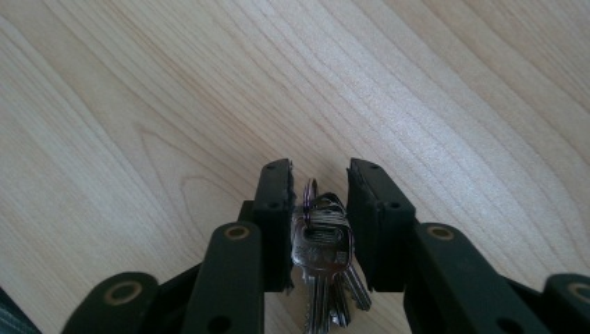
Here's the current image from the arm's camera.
<question>Estimate depth: the point at (272,313).</question>
<answer>About 13.0 cm.</answer>
<question>How far back from the lens is the point at (561,181)?</question>
<answer>About 11.9 cm.</answer>
<question>What's the camera depth reading for the point at (142,157)?</question>
<answer>About 13.3 cm.</answer>
<question>depth of the point at (554,180)</question>
<answer>About 11.9 cm.</answer>
<question>Measure how far the point at (397,183) and the point at (212,221) are from each other.</question>
<answer>About 8.0 cm.</answer>
<question>depth of the point at (397,183)</question>
<answer>About 12.4 cm.</answer>
<question>Where along the depth axis is the point at (212,221), counting from the camera?</question>
<answer>About 13.1 cm.</answer>
